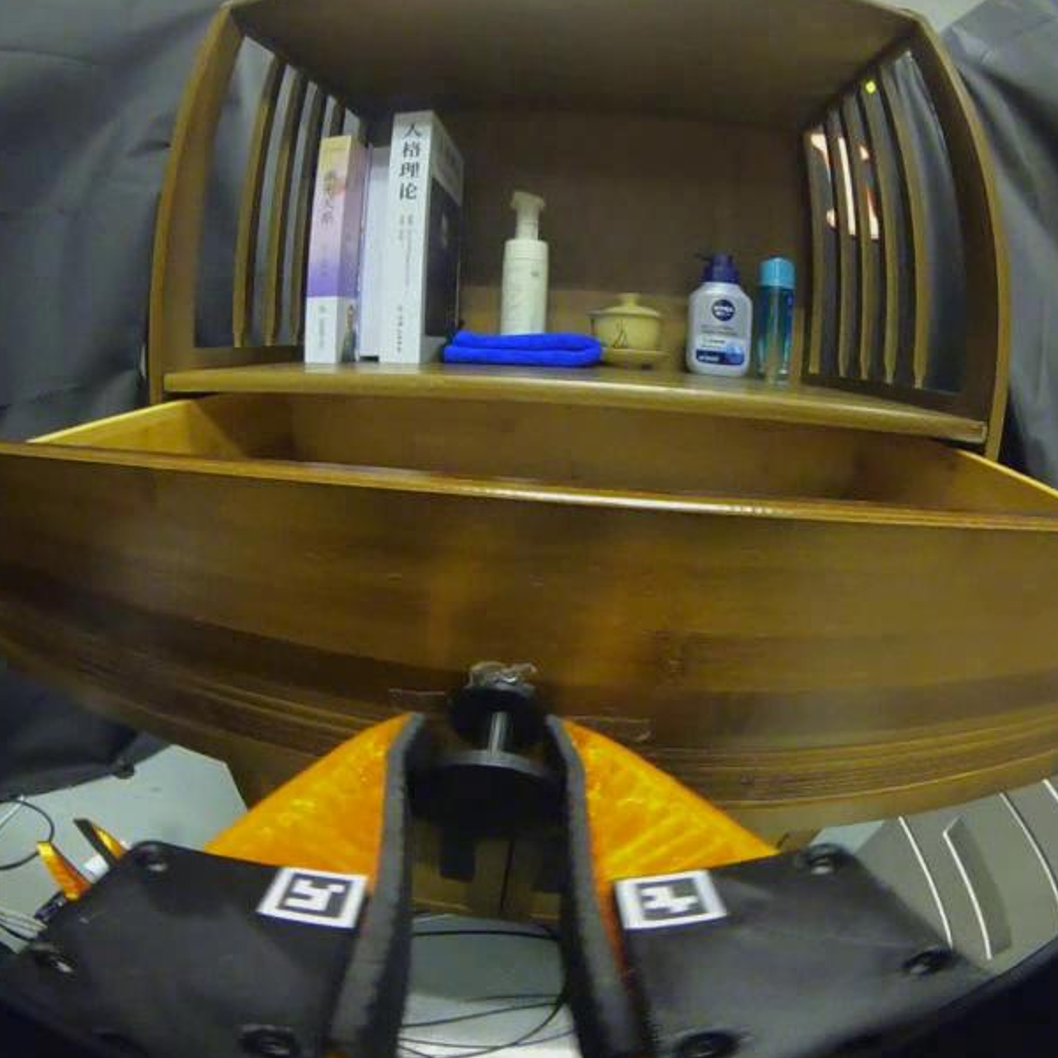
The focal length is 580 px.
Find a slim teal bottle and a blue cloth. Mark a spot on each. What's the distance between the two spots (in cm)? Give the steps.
Slim teal bottle: at (773, 309), depth: about 48.6 cm
Blue cloth: at (514, 348), depth: about 46.5 cm
Offset across the image: about 26.0 cm
Depth offset = 48.6 - 46.5 = 2.1 cm
Straight-line distance = sqrt(offset across the image^2 + depth offset^2) = sqrt(26.0^2 + 2.1^2) = 26.1 cm
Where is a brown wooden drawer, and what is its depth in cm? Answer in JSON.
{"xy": [819, 603], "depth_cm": 13.4}
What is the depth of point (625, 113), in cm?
51.9
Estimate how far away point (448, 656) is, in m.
0.151
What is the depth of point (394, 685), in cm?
15.6
